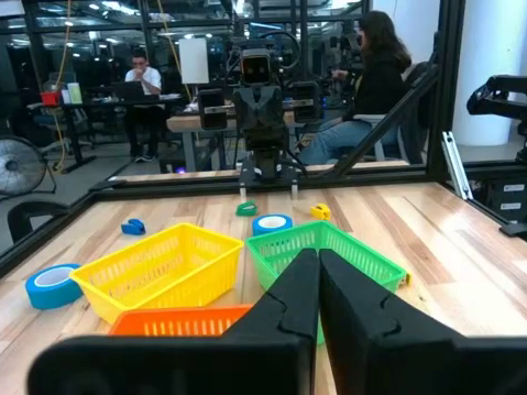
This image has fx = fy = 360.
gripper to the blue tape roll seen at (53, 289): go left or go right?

Left.

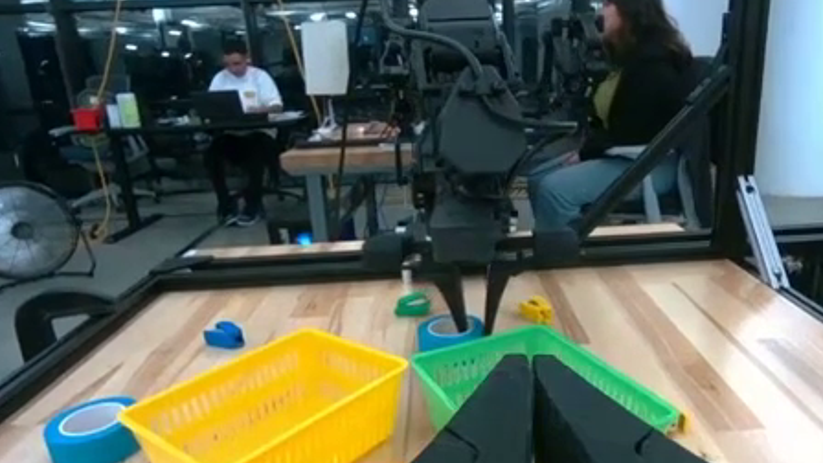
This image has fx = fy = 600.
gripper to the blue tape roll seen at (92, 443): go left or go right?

Left.

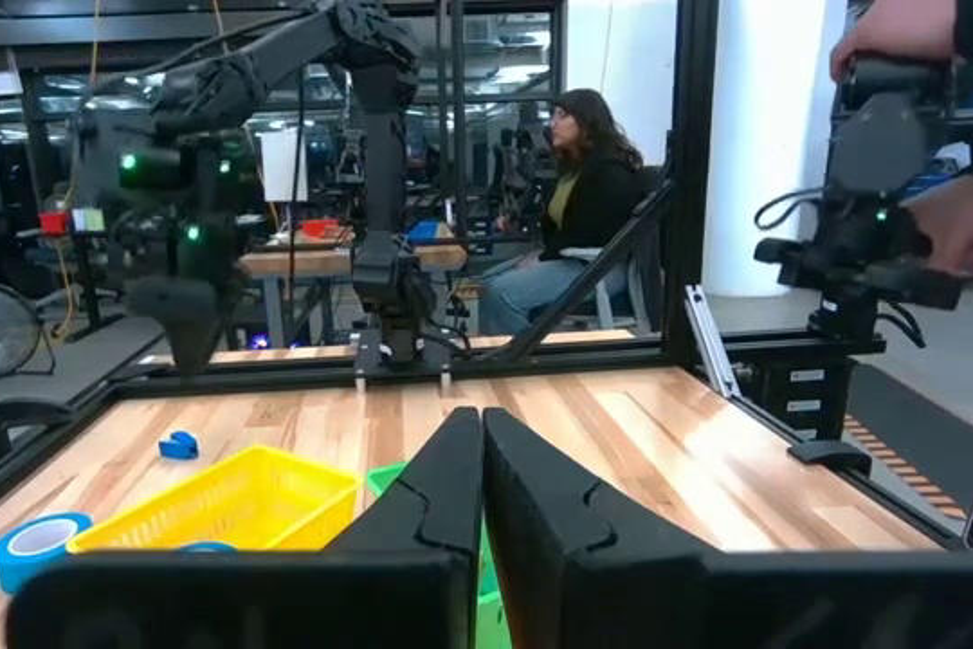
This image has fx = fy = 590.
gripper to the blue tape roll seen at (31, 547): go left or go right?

Left.

